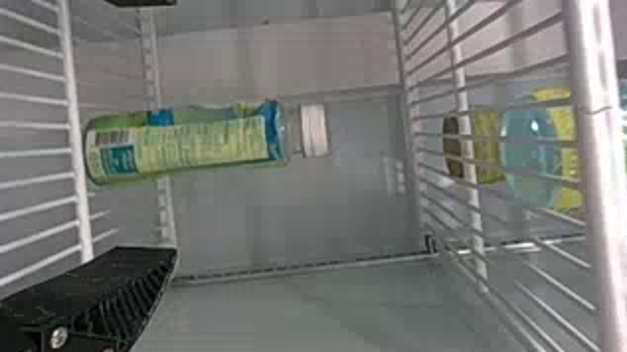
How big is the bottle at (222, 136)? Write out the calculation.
Actual size: about 17.5 cm
Endpoints: (86, 152), (326, 125)
Apparent size = sqrt((326 - 86)^2 + (152 - 125)^2) = 242 px
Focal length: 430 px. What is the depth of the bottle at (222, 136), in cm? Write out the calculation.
Depth = focal length * actual size / apparent size = 430 * 17.5 / 242 = 31.1 cm
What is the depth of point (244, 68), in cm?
48.7
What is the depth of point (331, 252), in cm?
48.6
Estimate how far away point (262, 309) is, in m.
0.368
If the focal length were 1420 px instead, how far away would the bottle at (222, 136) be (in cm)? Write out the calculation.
Depth = focal length * actual size / apparent size = 1420 * 17.5 / 242 = 102.7 cm
